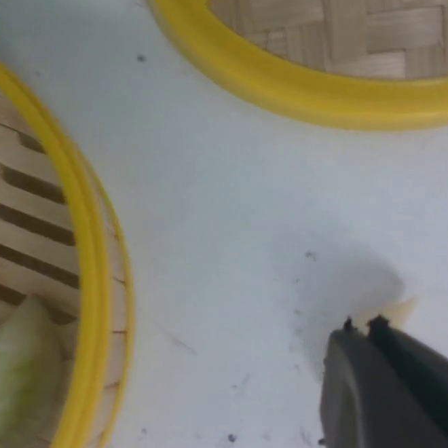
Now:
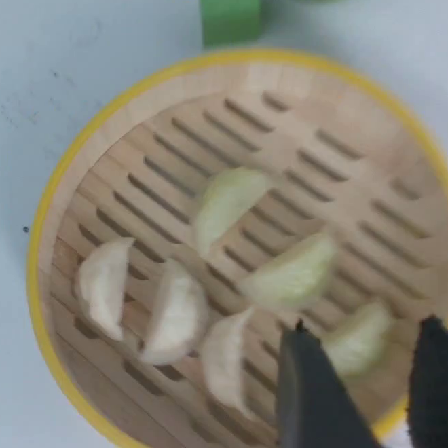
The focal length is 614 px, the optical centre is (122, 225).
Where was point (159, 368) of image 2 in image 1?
out of view
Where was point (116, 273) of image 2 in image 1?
out of view
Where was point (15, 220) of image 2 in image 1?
out of view
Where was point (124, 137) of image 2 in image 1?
out of view
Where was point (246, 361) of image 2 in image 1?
out of view
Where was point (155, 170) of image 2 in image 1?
out of view
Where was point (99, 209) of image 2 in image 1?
out of view
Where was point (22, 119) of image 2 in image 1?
out of view
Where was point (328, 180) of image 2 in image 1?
out of view
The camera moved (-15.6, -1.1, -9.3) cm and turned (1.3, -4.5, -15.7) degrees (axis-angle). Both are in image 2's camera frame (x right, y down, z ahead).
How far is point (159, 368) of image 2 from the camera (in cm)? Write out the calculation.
Match in image 1: out of view, so can't triangulate
Depth by eye ~ 33.4 cm
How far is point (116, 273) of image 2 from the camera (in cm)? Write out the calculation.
Match in image 1: out of view, so can't triangulate
Depth by eye ~ 33.2 cm
